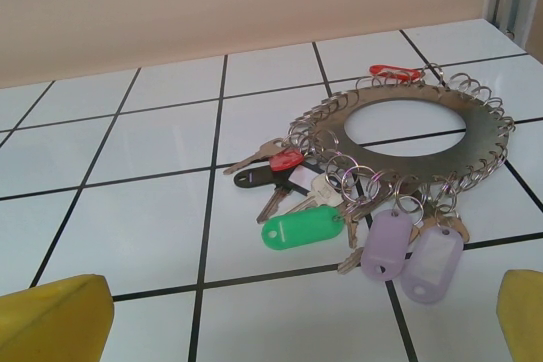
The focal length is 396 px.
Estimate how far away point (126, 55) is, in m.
0.477
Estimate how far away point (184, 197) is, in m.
0.271
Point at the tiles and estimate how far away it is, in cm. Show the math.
Position in the image: (126, 234)
Endpoints: (56, 248), (201, 227)
Apparent span = √((201 − 56)² + (248 − 227)²) = 147 px
True span ≈ 9.4 cm
Distance = focal length × true span ÷ apparent span = 396 × 9.4 ÷ 147 = 25.3 cm
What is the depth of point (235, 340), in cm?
18.8
